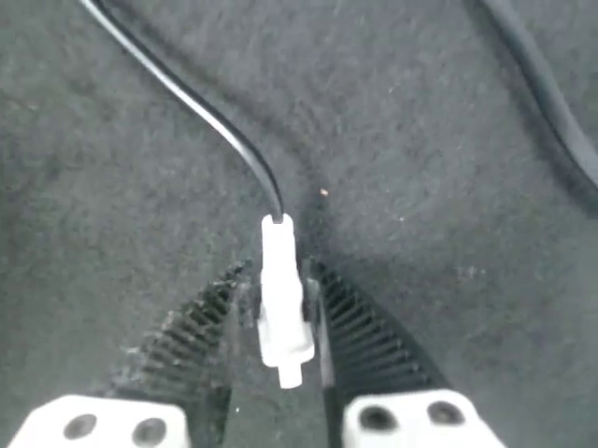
- estimated depth of the spot at (x=256, y=233): 13 cm.
- the spot at (x=74, y=56)–the spot at (x=199, y=305) distance: 7 cm.
- the spot at (x=242, y=277) vs the spot at (x=241, y=385) nearer: The spot at (x=242, y=277).
- line length the spot at (x=242, y=277) to the spot at (x=236, y=98): 5 cm.
- foreground pick, the spot at (x=126, y=280) vs the spot at (x=199, y=305): The spot at (x=199, y=305).
- the spot at (x=74, y=56) depth value: 11 cm.
- dist the spot at (x=256, y=233) to the spot at (x=126, y=280): 4 cm.
